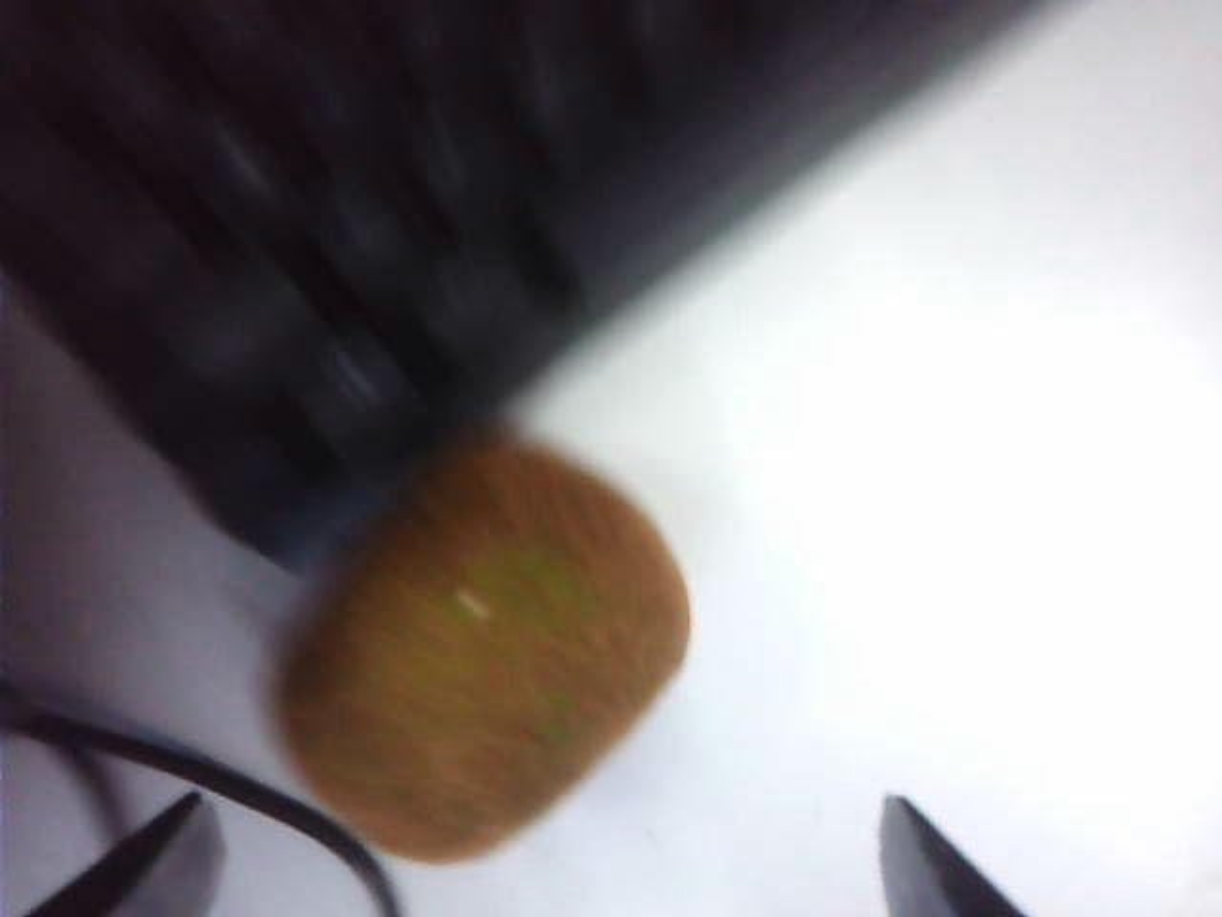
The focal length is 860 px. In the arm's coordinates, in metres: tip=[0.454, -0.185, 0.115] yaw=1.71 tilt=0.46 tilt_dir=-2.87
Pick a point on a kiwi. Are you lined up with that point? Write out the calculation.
Kiwi: at (487, 640)
Where the gripper would land: (579, 704)
Gap right in the image ≈ -0.013 m
Gap up in the image ≈ 0.011 m
Image right, in the arm's axes = (cos(yaw), sin(yaw)) = (cos(1.71), sin(1.71)) = (-0.139, 0.990)
Image up, in the arm's axes = (-sin(yaw), cos(yaw)) = (-0.990, -0.139)
Move = gap right × image right + gap up × image up = -0.013 × (-0.139, 0.990) + 0.011 × (-0.990, -0.139) = (-0.009, -0.014) m
Target = tip + move = (0.454, -0.185) + (-0.009, -0.014) = (0.445, -0.199) m
Length of the move = √((-0.009)² + (-0.014)²) = 0.017 m
Lined up (within 0.02 m)? 0.017 < 0.02, so yes
